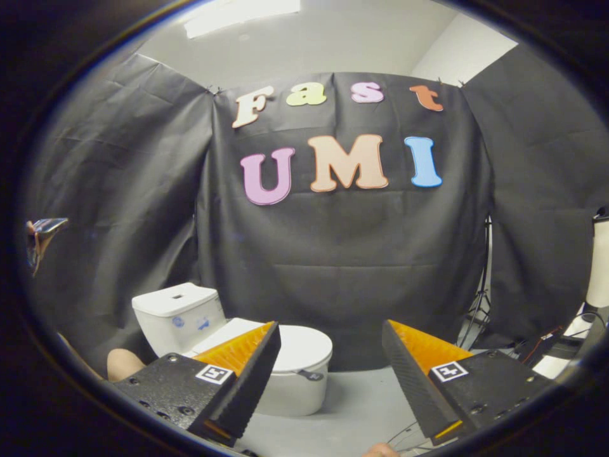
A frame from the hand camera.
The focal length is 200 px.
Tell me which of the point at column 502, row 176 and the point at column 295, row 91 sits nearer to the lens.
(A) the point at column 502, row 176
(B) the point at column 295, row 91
A

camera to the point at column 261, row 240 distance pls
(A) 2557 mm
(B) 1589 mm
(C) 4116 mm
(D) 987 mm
D

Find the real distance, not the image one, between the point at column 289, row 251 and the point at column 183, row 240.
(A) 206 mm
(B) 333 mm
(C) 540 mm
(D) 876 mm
C

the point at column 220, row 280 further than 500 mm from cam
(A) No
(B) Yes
B

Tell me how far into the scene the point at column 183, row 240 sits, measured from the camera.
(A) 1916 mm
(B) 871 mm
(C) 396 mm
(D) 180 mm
B

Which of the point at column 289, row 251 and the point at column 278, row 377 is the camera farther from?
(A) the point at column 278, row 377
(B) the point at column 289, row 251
B

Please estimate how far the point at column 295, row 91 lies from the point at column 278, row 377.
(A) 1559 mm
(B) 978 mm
A

